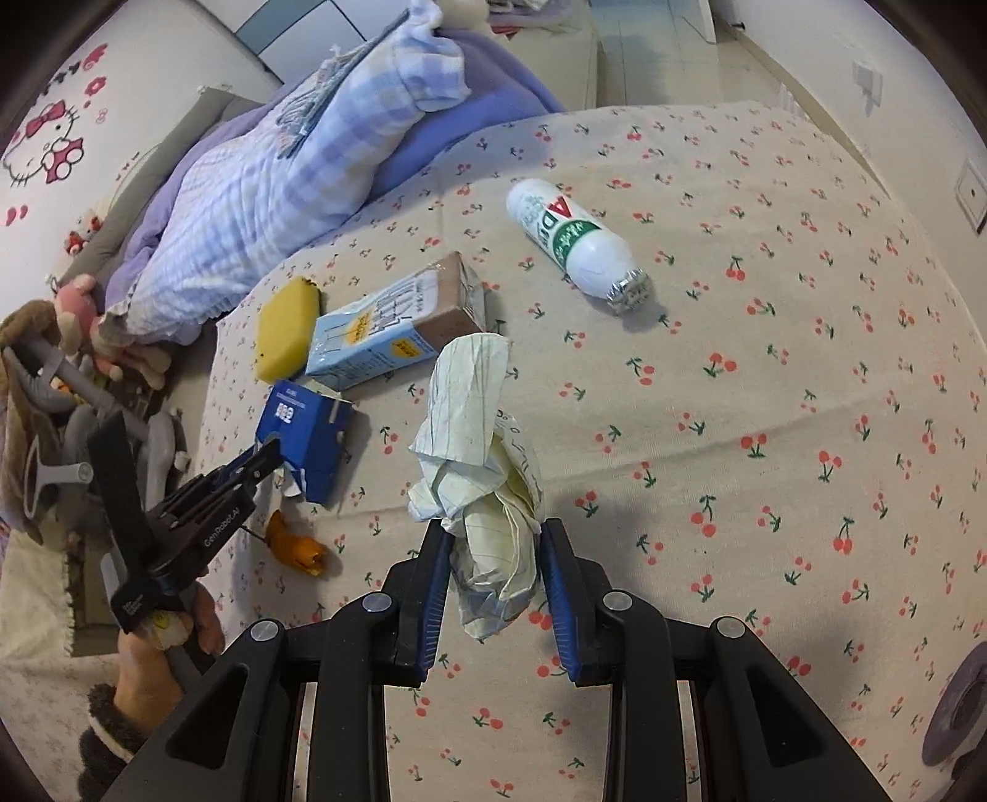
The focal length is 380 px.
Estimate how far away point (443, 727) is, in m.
0.159
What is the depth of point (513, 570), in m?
0.101
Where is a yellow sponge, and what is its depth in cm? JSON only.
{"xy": [285, 324], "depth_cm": 26.6}
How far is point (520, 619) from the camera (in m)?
0.165
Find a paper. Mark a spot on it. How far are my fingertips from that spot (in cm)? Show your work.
Where the fingertips would meet: at (500, 540), depth ≈ 12.9 cm
Paper: at (481, 483), depth ≈ 10.5 cm
Ahead = object depth − fingertip depth = 10.5 − 12.9 = -2.4 cm
Right of the fingertips ≈ -0.5 cm
Down from the fingertips ≈ -2.3 cm
Distance = √(ahead² + right² + down²) = √((-2.4)² + (-0.5)² + (-2.3)²) = 3.4 cm
